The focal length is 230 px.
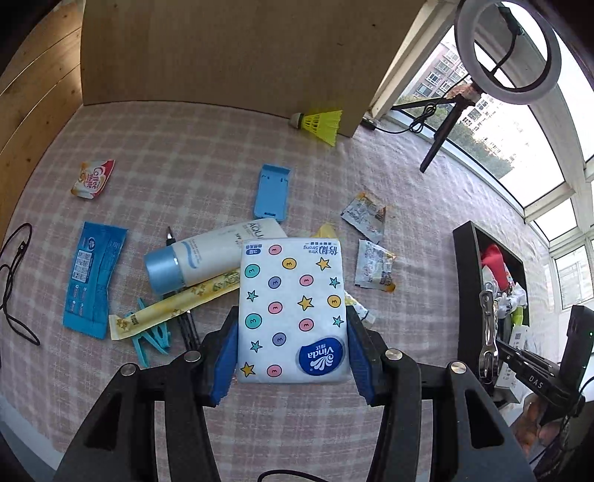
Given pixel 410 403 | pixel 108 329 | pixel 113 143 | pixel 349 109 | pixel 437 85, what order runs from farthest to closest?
pixel 437 85 → pixel 349 109 → pixel 113 143 → pixel 108 329 → pixel 410 403

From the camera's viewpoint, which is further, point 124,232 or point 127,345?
point 124,232

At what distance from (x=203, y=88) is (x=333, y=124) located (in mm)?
213

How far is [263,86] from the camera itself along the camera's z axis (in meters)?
0.276

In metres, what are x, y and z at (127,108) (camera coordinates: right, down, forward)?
(-0.284, -0.246, 0.254)

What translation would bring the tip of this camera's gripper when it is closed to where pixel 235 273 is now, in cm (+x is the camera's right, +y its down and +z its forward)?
(-5.3, -1.6, 7.1)

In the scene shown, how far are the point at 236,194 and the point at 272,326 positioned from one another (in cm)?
19.1

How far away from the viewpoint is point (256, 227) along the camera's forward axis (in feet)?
0.726

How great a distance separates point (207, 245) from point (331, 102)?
0.931 feet

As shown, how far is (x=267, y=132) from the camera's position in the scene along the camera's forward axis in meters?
0.304

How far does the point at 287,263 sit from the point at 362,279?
6.68 inches

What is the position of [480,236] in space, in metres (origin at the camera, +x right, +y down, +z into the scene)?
(0.360, -0.029, 0.331)

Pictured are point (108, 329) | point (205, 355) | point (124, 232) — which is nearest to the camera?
point (205, 355)

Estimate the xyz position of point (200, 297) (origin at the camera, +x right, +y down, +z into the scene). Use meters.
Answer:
(-0.082, 0.040, 0.186)

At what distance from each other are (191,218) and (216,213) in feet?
0.096

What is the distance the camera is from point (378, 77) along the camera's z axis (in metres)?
0.251

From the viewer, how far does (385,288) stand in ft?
0.862

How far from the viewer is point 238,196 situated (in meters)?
0.254

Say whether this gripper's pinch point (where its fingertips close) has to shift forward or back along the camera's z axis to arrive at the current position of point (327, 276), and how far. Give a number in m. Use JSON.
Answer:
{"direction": "back", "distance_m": 0.020}

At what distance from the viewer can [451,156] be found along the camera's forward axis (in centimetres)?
47.0

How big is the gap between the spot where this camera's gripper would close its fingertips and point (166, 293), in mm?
131

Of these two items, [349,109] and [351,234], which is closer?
[351,234]

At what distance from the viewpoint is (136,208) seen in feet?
0.698

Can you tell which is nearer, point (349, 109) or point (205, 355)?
point (205, 355)

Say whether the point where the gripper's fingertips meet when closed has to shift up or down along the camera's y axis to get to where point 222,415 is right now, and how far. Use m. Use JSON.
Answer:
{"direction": "down", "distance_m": 0.122}

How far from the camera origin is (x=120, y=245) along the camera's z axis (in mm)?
190
